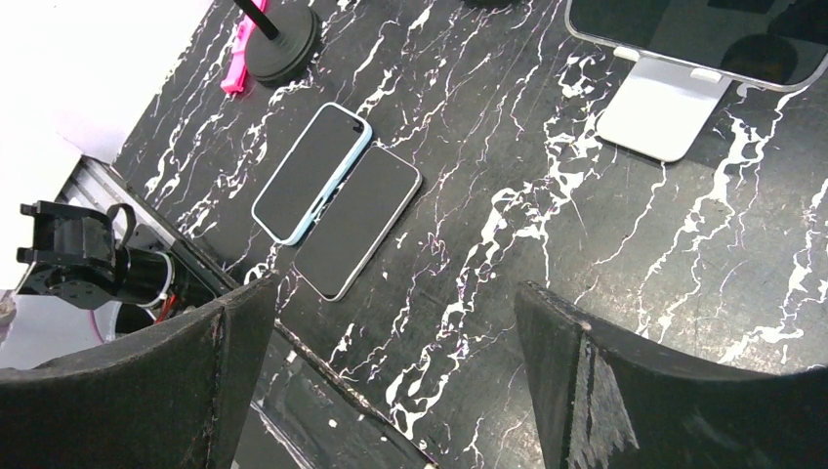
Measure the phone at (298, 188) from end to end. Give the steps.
Actual span ~ 15.3 cm
Edge pixels: (267, 233), (352, 113)
Span in pixels = sqrt((352 - 267)**2 + (233 - 113)**2) = 147 px
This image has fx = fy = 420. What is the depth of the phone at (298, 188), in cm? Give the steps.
Depth = focal length * actual span / span in pixels = 420 * 15.3 / 147 = 43.7 cm
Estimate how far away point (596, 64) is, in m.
0.353
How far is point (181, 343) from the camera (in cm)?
8.9
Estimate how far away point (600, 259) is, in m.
0.310
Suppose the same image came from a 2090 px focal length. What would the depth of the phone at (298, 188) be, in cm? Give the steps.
Depth = focal length * actual span / span in pixels = 2090 * 15.3 / 147 = 217.5 cm
